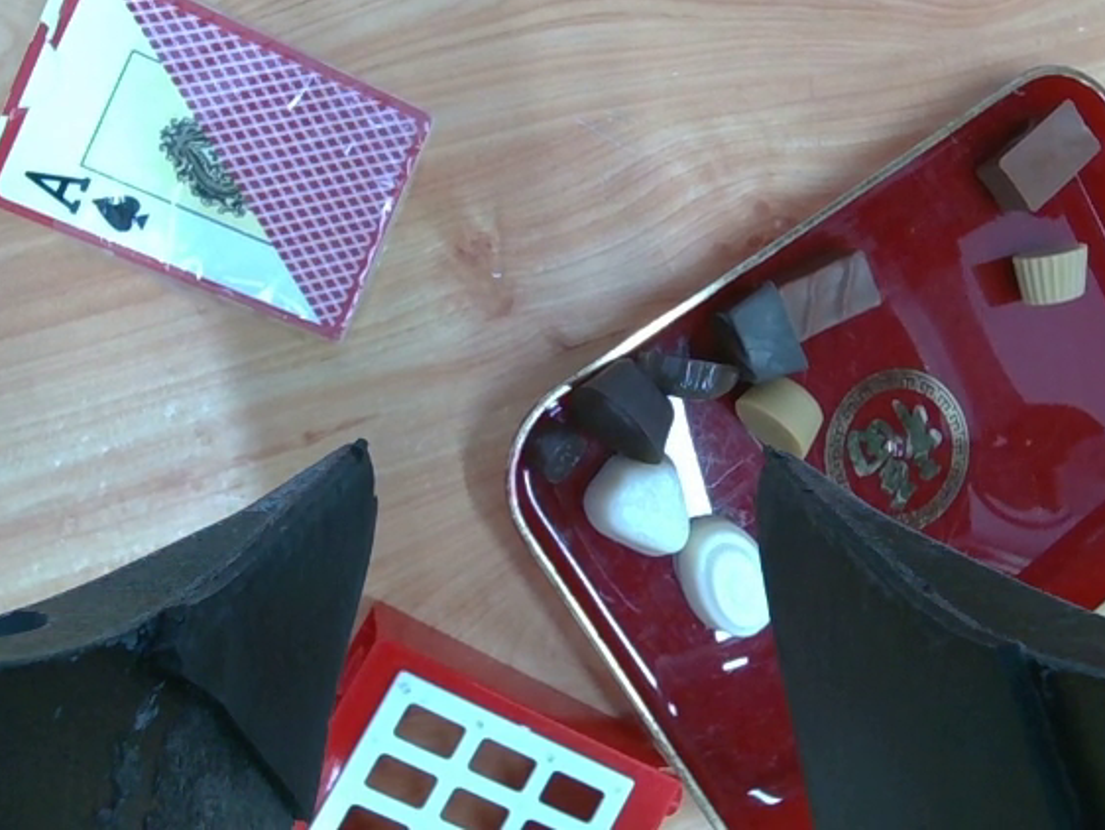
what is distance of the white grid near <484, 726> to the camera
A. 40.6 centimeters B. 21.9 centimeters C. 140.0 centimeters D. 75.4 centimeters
B. 21.9 centimeters
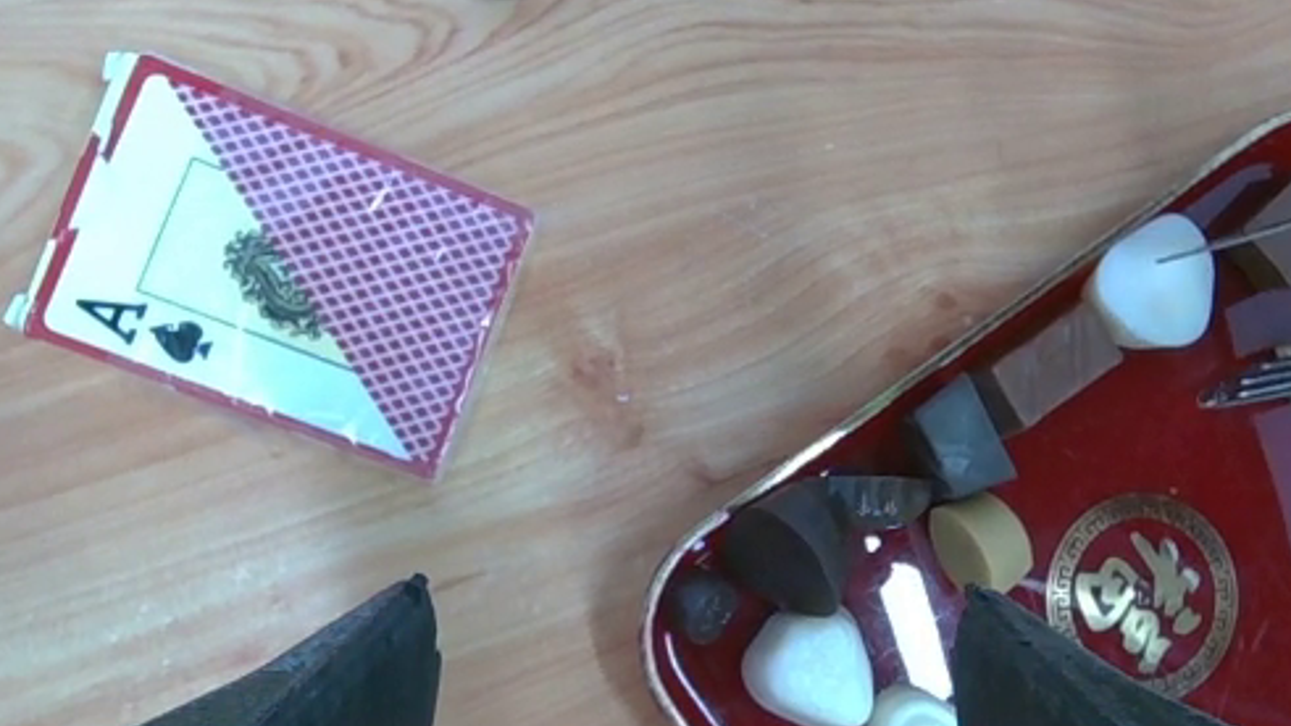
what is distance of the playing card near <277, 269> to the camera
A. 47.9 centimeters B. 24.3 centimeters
B. 24.3 centimeters
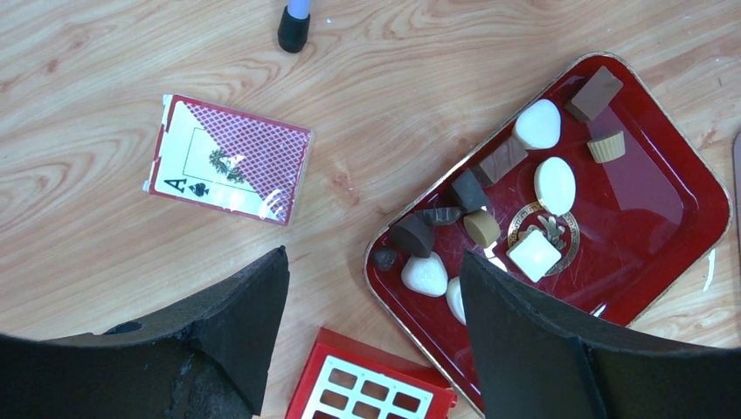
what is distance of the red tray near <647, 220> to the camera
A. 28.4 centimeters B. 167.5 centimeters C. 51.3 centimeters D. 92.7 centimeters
A. 28.4 centimeters
